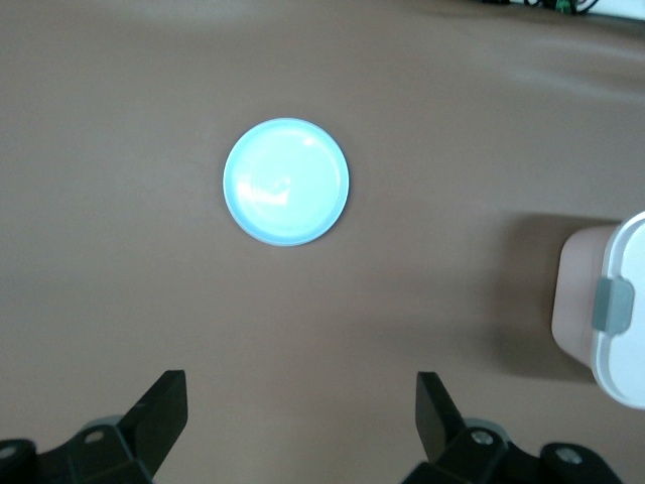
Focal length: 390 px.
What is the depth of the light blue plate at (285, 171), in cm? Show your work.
Actual size: about 18.7 cm
Opposite edges: (286, 118), (286, 245)
Apparent size = 245 - 118 = 127 px
Distance = focal length * actual size / apparent size = 390 * 18.7 / 127 = 57.4 cm
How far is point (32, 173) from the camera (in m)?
0.59
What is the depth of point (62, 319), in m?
0.60
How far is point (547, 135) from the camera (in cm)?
59.0
